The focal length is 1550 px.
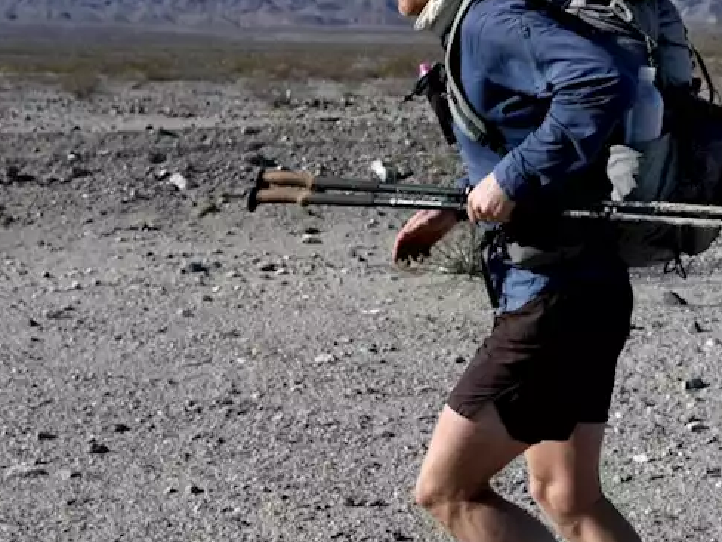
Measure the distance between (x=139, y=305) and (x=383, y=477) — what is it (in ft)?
11.4

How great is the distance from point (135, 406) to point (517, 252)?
341 centimetres

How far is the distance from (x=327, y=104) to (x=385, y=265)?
1613 centimetres

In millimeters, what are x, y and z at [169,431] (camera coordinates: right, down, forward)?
(-696, 585, 5801)

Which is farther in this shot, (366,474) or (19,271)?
(19,271)

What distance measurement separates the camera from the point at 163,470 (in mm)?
5334

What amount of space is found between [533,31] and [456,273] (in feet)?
19.7

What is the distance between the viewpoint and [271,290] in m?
8.74

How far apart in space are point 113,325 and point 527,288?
5015 millimetres

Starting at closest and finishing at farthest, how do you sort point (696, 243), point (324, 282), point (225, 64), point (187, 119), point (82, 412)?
point (696, 243) < point (82, 412) < point (324, 282) < point (187, 119) < point (225, 64)

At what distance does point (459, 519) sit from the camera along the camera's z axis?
3.17m

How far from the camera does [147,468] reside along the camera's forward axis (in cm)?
536

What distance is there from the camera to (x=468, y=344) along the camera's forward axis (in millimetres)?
7138

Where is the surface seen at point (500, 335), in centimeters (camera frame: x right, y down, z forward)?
(28, 13, 307)

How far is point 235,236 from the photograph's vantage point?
36.4ft

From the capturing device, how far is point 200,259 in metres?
9.97

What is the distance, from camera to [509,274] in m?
3.12

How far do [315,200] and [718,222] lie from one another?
0.89 m

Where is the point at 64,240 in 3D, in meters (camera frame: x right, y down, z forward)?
(-2.05, -0.22, 11.02)

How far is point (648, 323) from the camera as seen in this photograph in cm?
744

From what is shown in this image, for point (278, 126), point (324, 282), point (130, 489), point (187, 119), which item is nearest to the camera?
point (130, 489)

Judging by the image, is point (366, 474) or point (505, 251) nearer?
point (505, 251)

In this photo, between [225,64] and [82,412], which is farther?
[225,64]
